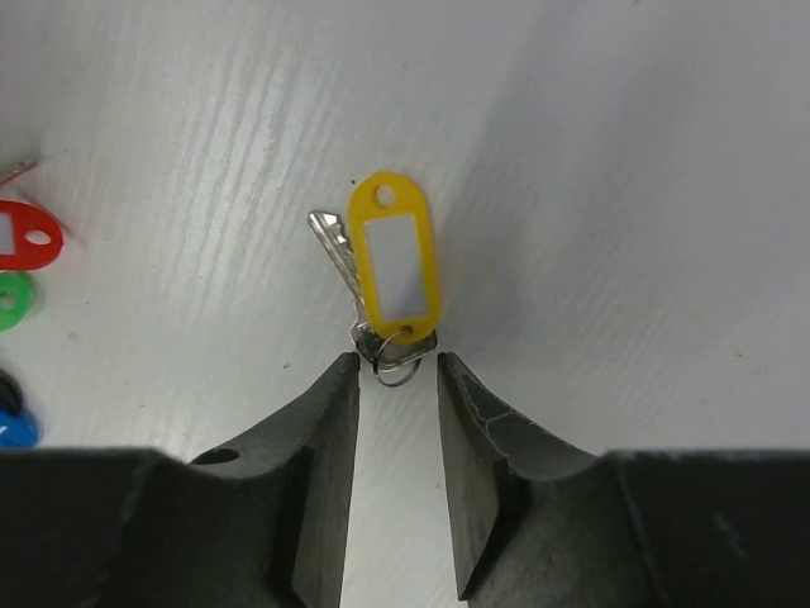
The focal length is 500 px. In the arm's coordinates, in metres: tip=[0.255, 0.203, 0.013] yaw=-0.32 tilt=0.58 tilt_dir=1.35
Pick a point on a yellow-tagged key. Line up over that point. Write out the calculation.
Yellow-tagged key: at (389, 214)
Spot straight below the gripper: (399, 356)
Gap right in the image ~ -0.003 m
Gap up in the image ~ 0.043 m
Image right, in the arm's axes = (cos(yaw), sin(yaw)) = (cos(-0.32), sin(-0.32)) = (0.949, -0.315)
Image up, in the arm's axes = (-sin(yaw), cos(yaw)) = (0.315, 0.949)
Move = gap right * image right + gap up * image up = -0.003 * (0.949, -0.315) + 0.043 * (0.315, 0.949) = (0.011, 0.042) m
New position = tip + move = (0.255, 0.203) + (0.011, 0.042) = (0.266, 0.245) m
Distance to move = sqrt(0.011**2 + 0.042**2) = 0.043 m
Lined up to begin with (within 0.02 m)? 0.043 >= 0.02, so no
